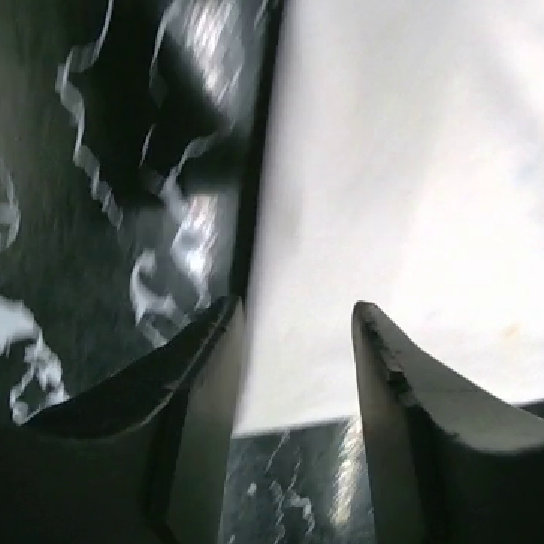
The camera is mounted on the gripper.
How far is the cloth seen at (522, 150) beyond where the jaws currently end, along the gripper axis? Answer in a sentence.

To be level with the cloth, the gripper must still advance 0.066 metres.

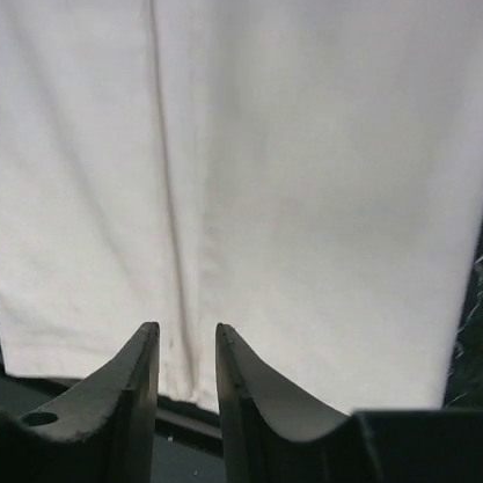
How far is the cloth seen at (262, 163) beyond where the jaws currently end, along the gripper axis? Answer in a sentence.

To be level with the cloth, the gripper must still advance 0.073 metres.

